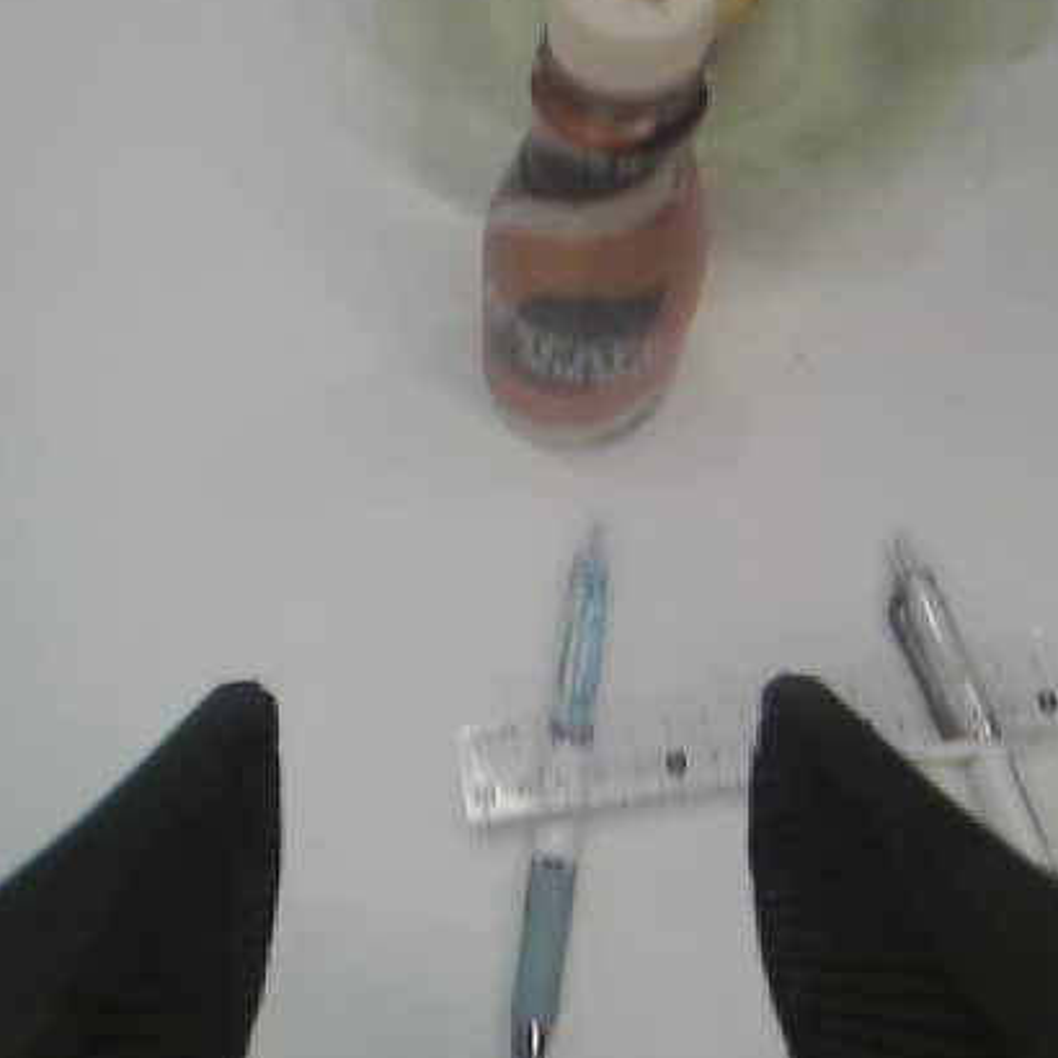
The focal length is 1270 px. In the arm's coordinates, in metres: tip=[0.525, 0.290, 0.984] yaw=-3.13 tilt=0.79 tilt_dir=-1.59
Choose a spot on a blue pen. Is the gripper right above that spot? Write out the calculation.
Blue pen: pixel (556, 852)
Where the gripper would land: (478, 922)
Error right in the image ~ 0.019 m
Error up in the image ~ 0.016 m
Image right, in the arm's axes = (cos(yaw), sin(yaw)) = (cos(-3.13), sin(-3.13)) = (-1.000, -0.012)
Image up, in the arm's axes = (-sin(yaw), cos(yaw)) = (0.012, -1.000)
Move = error right * image right + error up * image up = 0.019 * (-1.000, -0.012) + 0.016 * (0.012, -1.000) = (-0.019, -0.016) m
Target = tip + move = (0.525, 0.290) + (-0.019, -0.016) = (0.506, 0.274) m
Distance to move = sqrt((-0.019)**2 + (-0.016)**2) = 0.025 m
Lined up (within 0.02 m)? 0.025 >= 0.02, so no
